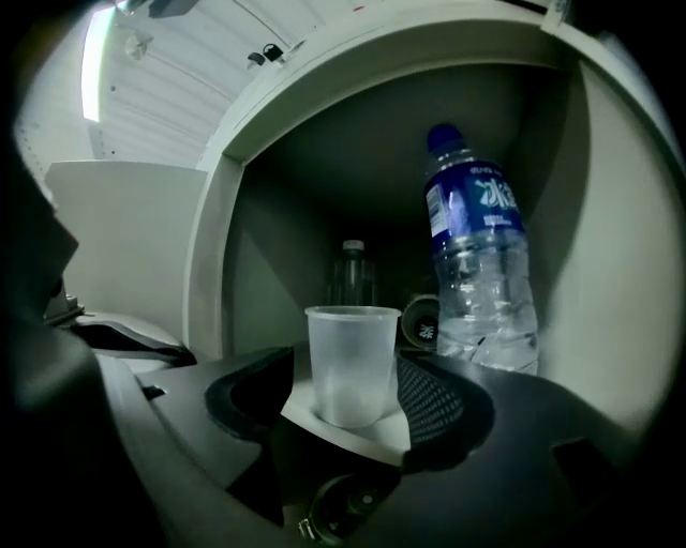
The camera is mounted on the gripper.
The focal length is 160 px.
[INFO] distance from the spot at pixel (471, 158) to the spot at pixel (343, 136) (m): 0.113
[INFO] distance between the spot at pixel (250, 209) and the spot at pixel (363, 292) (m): 0.198
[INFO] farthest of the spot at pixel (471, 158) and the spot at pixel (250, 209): spot at pixel (250, 209)
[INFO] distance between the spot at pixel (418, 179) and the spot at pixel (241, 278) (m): 0.238
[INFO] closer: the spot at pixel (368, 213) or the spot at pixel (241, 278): spot at pixel (241, 278)
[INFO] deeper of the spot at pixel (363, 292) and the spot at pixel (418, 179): spot at pixel (363, 292)
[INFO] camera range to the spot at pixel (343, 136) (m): 0.128
